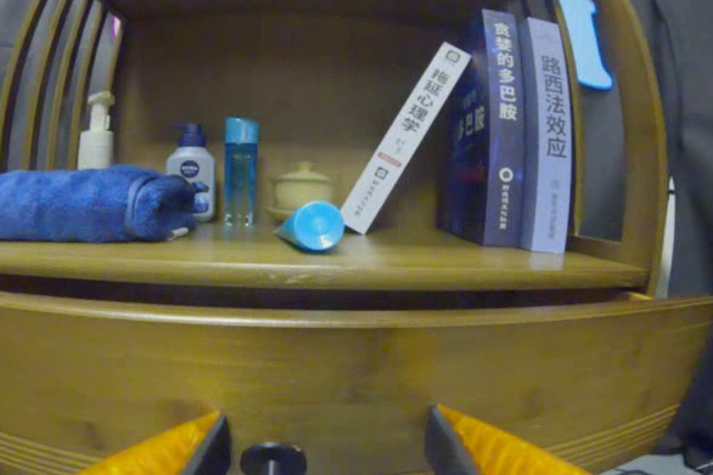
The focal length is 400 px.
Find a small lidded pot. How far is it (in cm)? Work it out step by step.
Position in the image: (303, 186)
Edges: (274, 195), (332, 178)
Apparent size = √((332 - 274)² + (195 - 178)²) = 60 px
Real size ≈ 6.7 cm
Depth = focal length · real size / apparent size = 400 · 6.7 / 60 = 44.7 cm
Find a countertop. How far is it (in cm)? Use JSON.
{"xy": [273, 265], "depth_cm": 19.9}
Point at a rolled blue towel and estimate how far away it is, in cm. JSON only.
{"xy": [84, 204], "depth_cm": 23.6}
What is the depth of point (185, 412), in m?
0.143
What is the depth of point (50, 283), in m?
0.192
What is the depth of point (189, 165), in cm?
45.0
